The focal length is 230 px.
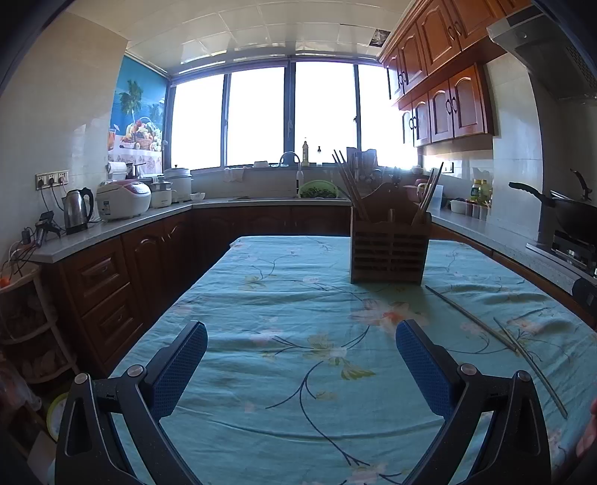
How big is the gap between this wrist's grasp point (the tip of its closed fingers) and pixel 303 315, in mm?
192

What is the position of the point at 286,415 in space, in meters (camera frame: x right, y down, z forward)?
(-0.014, 0.135, 0.160)

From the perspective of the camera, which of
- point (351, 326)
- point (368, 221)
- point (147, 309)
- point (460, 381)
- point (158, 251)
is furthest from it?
point (158, 251)

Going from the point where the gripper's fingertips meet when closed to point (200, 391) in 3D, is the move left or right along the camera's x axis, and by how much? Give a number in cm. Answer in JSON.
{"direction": "left", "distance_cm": 9.6}

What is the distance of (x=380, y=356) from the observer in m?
0.230

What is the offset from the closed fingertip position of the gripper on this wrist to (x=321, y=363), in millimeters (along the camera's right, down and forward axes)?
(20, 80, 94)

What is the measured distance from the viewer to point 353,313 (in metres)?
0.319

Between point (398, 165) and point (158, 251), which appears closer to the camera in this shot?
point (158, 251)

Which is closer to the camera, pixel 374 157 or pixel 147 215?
pixel 147 215

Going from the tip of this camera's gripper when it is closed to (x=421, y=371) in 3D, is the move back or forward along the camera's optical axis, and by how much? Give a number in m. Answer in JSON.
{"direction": "back", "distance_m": 0.056}

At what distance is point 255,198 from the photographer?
5.928 feet

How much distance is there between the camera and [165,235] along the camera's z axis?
1.173 m

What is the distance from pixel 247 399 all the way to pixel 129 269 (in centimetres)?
103.0

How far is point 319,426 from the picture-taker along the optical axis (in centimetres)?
14.9

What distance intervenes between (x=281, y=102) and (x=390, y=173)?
1250mm

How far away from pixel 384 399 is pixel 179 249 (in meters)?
1.464

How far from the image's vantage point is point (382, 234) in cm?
38.4

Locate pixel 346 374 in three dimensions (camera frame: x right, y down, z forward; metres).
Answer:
(0.045, 0.120, 0.208)

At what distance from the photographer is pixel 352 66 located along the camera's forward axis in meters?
1.705

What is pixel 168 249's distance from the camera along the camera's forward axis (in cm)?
120.1

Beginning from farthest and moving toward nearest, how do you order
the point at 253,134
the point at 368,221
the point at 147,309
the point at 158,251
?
the point at 253,134 → the point at 158,251 → the point at 147,309 → the point at 368,221

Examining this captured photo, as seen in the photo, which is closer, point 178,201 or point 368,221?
point 368,221

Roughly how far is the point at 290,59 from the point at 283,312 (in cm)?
244.7

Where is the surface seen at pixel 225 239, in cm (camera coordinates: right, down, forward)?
(-53.1, -11.3, 152.7)

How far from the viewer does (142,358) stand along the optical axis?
0.202 meters

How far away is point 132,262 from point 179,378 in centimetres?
111.9

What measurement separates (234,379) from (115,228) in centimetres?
96.2
